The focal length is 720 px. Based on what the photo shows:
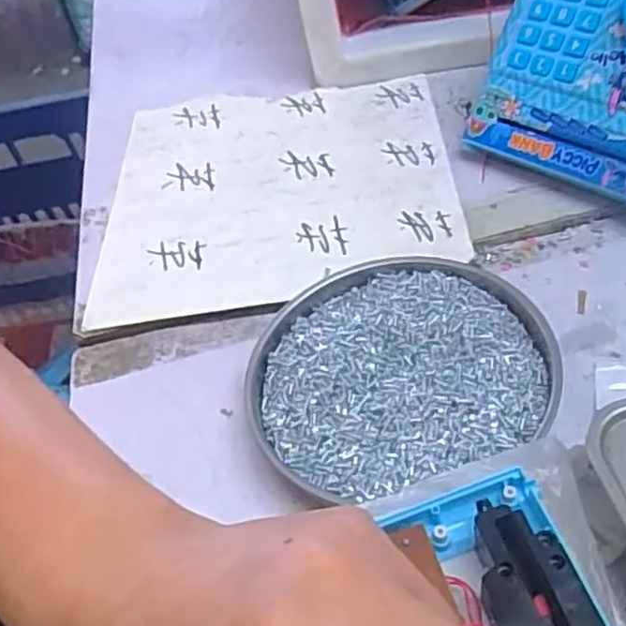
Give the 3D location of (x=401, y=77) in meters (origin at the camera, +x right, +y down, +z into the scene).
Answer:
(0.065, -0.169, 0.515)

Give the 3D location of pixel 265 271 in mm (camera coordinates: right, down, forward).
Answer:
(-25, -23, 397)

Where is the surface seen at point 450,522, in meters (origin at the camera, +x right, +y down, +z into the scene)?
(0.049, 0.075, 0.250)

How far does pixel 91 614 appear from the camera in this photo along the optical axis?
0.193 meters

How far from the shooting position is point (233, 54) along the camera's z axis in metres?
0.597

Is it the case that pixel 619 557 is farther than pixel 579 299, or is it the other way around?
pixel 579 299

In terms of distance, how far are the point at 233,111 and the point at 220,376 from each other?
239 mm

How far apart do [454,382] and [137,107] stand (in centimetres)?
36.6

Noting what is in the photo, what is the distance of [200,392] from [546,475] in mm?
176

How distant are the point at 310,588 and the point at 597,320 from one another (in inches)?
9.36

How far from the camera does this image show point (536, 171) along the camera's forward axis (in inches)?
15.94

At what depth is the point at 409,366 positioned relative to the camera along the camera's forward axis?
32.6cm

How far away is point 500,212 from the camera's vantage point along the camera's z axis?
402mm

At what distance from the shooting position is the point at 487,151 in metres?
0.427

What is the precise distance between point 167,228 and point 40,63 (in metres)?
1.972

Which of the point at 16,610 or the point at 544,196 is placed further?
the point at 544,196

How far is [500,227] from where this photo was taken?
1.295 ft

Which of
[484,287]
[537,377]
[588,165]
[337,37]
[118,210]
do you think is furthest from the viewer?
[337,37]

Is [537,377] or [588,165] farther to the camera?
[588,165]

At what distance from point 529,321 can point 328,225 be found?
0.140 meters

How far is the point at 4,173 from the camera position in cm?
119.4

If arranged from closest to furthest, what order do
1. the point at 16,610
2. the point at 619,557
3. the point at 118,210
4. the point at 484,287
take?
the point at 16,610
the point at 619,557
the point at 484,287
the point at 118,210

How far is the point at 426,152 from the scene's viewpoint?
449 mm
